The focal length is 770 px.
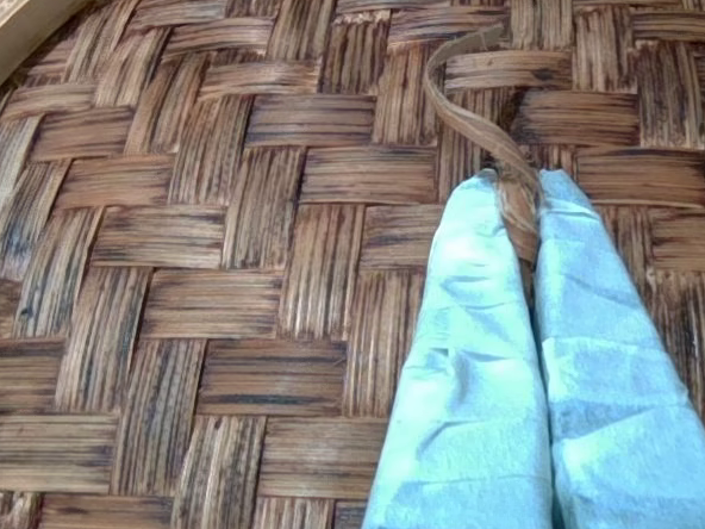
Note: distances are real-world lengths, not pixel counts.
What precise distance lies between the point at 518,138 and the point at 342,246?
4.8 cm

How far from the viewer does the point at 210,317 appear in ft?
0.494

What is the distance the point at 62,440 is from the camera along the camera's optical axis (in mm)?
150

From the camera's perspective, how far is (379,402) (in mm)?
136

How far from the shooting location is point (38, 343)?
0.525ft

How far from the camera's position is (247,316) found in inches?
5.86

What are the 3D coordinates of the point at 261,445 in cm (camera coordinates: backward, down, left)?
(-13.9, 3.1, 1.5)

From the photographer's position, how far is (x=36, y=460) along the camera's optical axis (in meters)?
0.150

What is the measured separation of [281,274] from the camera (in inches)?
5.92

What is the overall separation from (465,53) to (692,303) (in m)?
0.072

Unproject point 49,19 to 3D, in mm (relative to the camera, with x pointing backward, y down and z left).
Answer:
(-190, -59, 72)

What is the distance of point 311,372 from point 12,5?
0.117 metres

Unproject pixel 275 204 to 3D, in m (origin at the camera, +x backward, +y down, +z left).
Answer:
(-0.157, -0.012, 0.015)

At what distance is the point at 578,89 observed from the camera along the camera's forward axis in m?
0.156

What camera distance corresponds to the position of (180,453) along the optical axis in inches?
5.63
